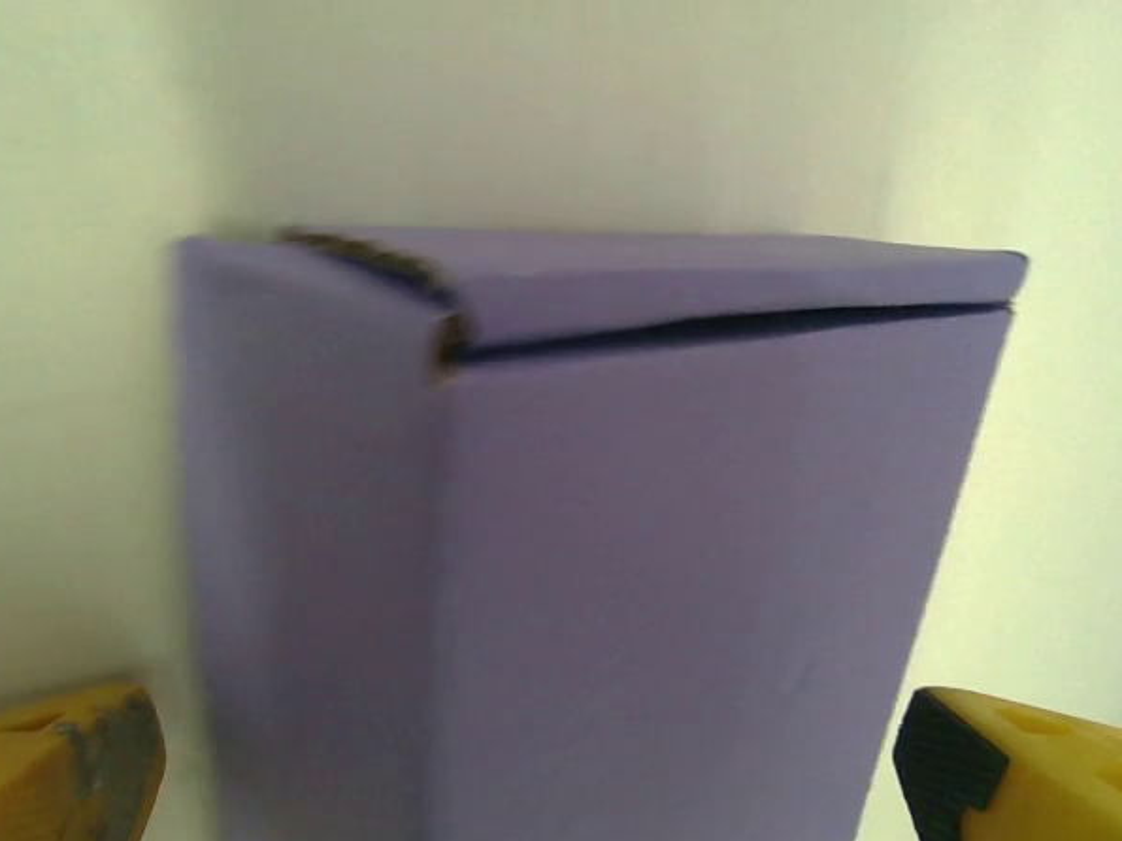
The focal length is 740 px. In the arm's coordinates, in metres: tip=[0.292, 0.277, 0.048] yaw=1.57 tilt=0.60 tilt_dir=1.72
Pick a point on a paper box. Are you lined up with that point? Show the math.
Paper box: at (670, 568)
Where the gripper would land if lowered vertically: (530, 731)
Error right in the image ≈ 0.015 m
Error up in the image ≈ 0.022 m
Image right, in the arm's axes = (cos(yaw), sin(yaw)) = (cos(1.57), sin(1.57)) = (0.001, 1.000)
Image up, in the arm's axes = (-sin(yaw), cos(yaw)) = (-1.000, 0.001)
Move = error right × image right + error up × image up = 0.015 × (0.001, 1.000) + 0.022 × (-1.000, 0.001) = (-0.022, 0.015) m
New position = tip + move = (0.292, 0.277) + (-0.022, 0.015) = (0.270, 0.292) m
Length of the move = √((-0.022)² + 0.015²) = 0.027 m
Lined up (within 0.02 m)? 0.027 ≥ 0.02, so no
